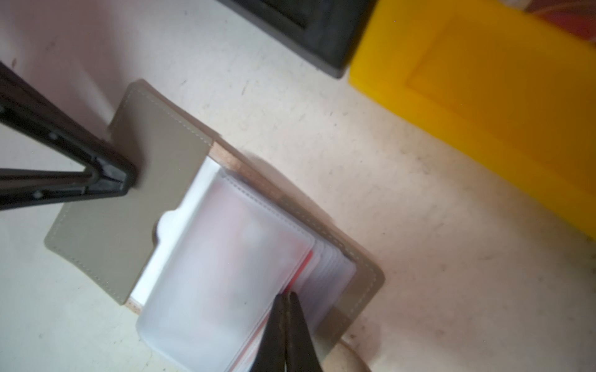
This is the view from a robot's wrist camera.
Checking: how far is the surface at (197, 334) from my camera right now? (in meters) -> Depth: 0.106 meters.
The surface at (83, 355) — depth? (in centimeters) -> 14.3 centimeters, roughly.
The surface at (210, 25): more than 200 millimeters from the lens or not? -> no
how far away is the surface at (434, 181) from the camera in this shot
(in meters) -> The camera is 0.090 meters from the surface at (434, 181).
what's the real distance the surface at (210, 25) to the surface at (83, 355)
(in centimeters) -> Somewhere around 21.6 centimeters.
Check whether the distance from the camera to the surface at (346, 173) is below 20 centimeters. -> yes
